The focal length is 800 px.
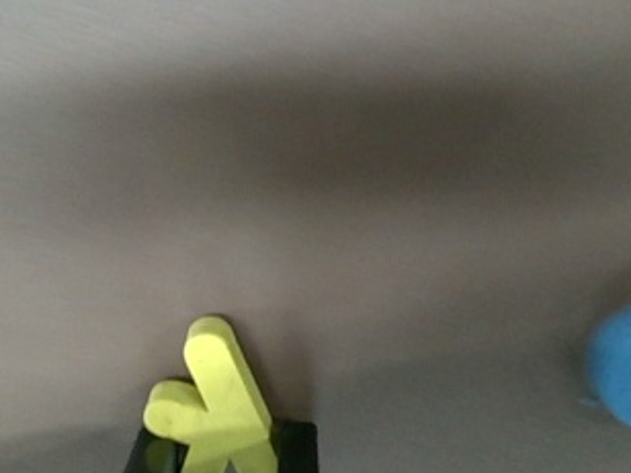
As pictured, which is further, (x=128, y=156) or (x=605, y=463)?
(x=605, y=463)

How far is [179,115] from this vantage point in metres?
0.141

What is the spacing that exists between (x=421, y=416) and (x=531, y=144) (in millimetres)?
58

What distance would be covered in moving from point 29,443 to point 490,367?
0.093 metres

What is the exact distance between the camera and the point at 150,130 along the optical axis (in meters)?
0.142

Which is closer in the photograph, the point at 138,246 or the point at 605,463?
the point at 138,246

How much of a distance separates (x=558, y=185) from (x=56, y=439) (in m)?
0.109

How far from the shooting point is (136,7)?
13.5cm

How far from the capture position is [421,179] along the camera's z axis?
14.8cm

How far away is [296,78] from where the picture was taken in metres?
0.141

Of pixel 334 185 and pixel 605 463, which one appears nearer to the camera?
pixel 334 185

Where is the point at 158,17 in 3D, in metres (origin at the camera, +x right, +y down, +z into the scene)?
(-0.028, -0.039, 0.136)

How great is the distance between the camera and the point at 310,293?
0.153m

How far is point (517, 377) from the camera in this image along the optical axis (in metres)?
0.161

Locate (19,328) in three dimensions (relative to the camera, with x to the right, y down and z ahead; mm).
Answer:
(-57, 18, 152)

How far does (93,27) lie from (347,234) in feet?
0.196

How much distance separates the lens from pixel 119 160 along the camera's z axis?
143 millimetres

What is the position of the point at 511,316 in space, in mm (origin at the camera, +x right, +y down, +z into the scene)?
(38, 15, 157)

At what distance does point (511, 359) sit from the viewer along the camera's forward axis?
0.525ft

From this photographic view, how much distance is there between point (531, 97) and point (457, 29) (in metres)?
0.019

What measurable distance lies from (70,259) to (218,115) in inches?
1.54
